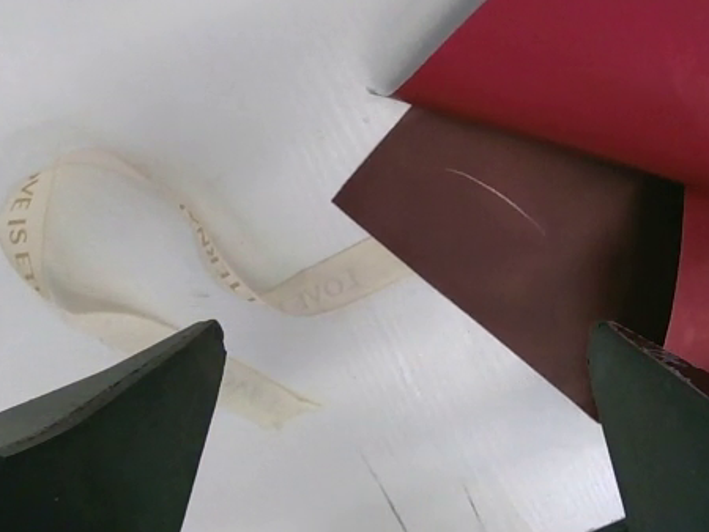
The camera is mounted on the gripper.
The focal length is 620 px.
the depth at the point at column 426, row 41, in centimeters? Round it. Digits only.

28

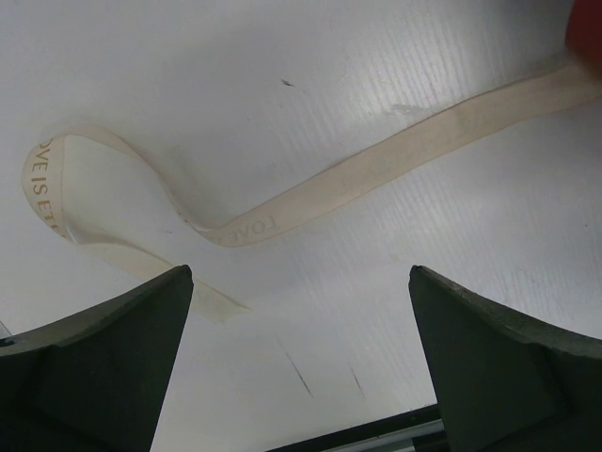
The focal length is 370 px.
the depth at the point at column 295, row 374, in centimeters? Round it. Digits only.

30

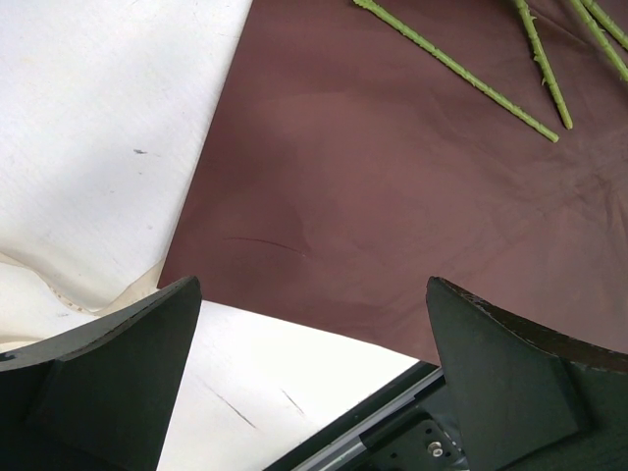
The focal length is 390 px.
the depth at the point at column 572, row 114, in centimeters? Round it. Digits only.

29

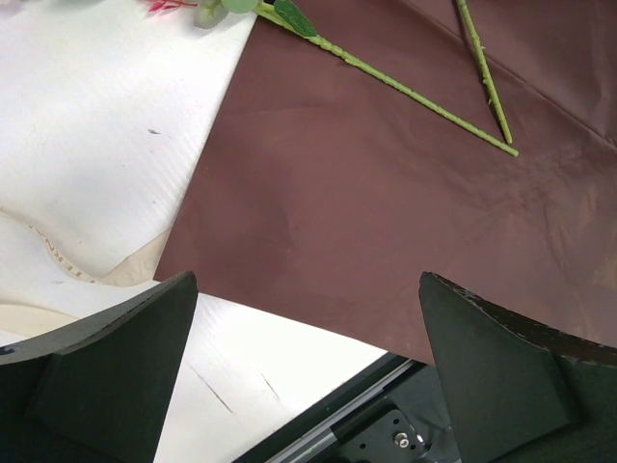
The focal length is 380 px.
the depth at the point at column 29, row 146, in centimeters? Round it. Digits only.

25

